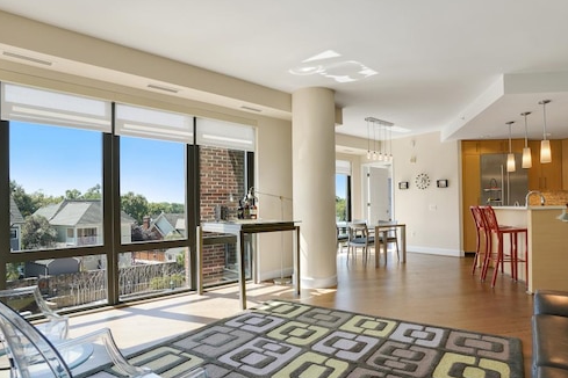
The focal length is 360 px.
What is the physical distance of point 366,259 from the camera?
6.85 m

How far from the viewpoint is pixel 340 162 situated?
9.19 metres

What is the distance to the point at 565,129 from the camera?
659 cm

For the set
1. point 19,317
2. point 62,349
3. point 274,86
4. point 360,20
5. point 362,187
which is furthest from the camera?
point 362,187

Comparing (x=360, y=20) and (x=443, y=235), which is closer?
(x=360, y=20)

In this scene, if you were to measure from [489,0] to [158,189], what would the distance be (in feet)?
13.6

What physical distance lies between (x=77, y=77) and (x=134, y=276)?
241 centimetres

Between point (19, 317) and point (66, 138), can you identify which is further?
point (66, 138)

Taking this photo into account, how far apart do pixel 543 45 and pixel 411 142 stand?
4951 mm

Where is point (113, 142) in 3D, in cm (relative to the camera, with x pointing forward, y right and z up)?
(442, -204, 56)

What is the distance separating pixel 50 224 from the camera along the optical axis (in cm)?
397

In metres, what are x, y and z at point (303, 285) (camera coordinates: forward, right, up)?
(5.14, 0.30, -1.42)

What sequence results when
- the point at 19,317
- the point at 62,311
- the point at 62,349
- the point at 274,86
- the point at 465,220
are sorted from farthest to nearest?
the point at 465,220 > the point at 274,86 > the point at 62,311 > the point at 62,349 > the point at 19,317

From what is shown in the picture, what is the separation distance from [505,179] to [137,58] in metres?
7.44

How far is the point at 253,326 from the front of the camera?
11.1 ft

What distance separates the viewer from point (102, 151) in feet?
14.3

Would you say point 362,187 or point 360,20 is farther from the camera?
point 362,187

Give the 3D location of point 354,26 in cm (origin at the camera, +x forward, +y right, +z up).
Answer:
(337, 67, 152)

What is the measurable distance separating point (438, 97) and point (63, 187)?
531 centimetres

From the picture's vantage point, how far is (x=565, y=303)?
6.94 feet

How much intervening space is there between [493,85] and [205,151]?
418cm

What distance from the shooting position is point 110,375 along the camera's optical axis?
2499 mm

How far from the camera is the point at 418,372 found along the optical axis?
233 cm
